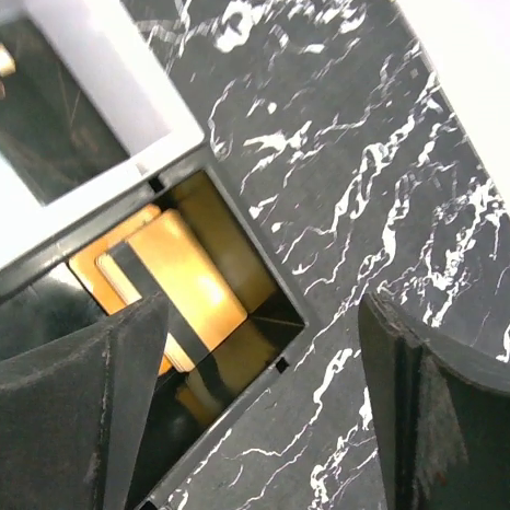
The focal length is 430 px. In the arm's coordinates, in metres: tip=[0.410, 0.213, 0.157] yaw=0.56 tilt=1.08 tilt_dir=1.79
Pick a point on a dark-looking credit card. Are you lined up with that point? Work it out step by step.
Dark-looking credit card: pixel (4, 71)
Where the gripper would land, going straight down: (146, 298)
Error right in the image ≈ -0.081 m
Error up in the image ≈ 0.118 m
Image right, in the arm's axes = (cos(yaw), sin(yaw)) = (cos(0.56), sin(0.56)) = (0.847, 0.531)
Image up, in the arm's axes = (-sin(yaw), cos(yaw)) = (-0.531, 0.847)
Move = error right · image right + error up · image up = -0.081 · (0.847, 0.531) + 0.118 · (-0.531, 0.847) = (-0.131, 0.057) m
Target = tip + move = (0.410, 0.213) + (-0.131, 0.057) = (0.279, 0.270) m
Length of the move = √((-0.131)² + 0.057²) = 0.143 m
Lined up (within 0.02 m)? 0.143 ≥ 0.02, so no
